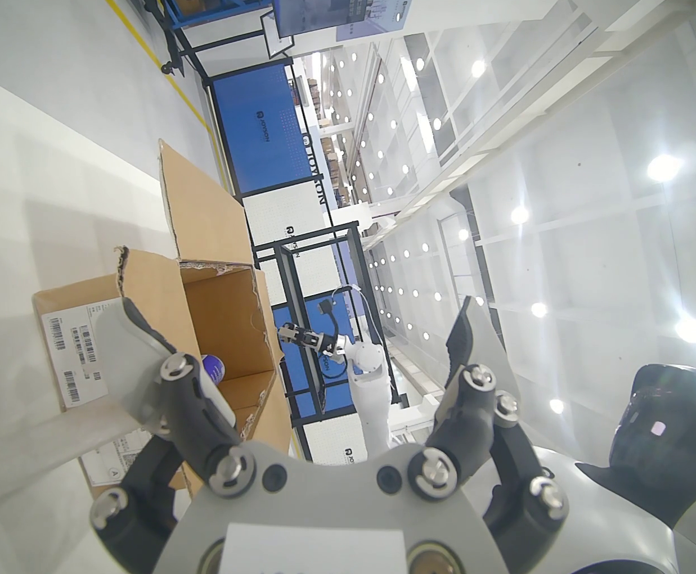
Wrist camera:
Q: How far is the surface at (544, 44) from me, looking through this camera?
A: 3.57 m
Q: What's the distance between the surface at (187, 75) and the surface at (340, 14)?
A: 1.68 m
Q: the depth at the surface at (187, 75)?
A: 2.65 m
